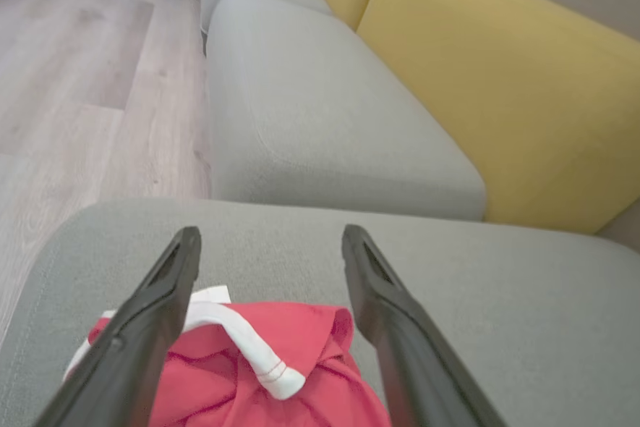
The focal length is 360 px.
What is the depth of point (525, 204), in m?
0.737
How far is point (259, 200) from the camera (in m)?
0.643
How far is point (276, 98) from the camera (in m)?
0.768
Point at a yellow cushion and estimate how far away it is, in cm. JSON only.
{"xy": [572, 112], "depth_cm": 66.8}
